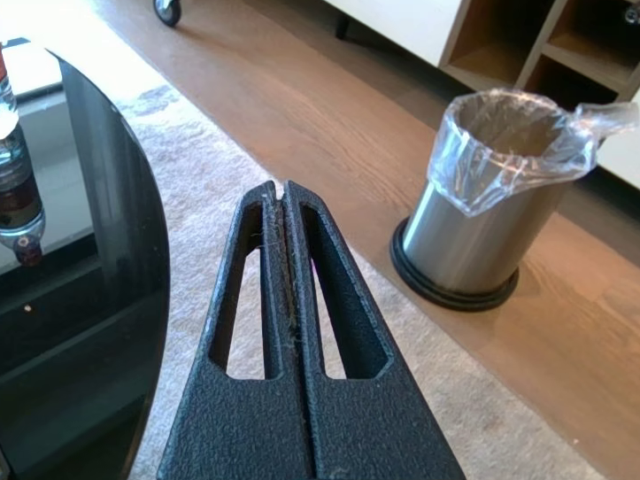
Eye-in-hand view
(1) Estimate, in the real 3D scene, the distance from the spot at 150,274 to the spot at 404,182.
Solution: ~35.6 inches
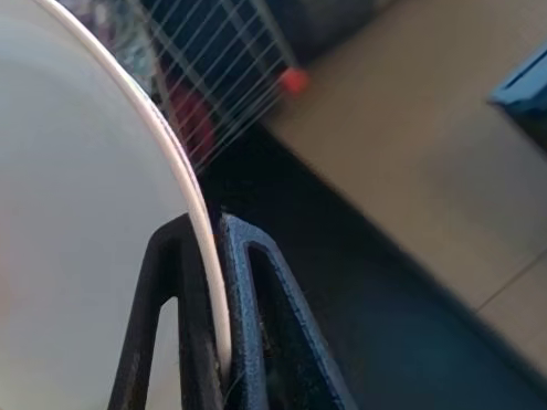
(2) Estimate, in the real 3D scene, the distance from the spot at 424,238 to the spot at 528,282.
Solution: ~5.8 inches
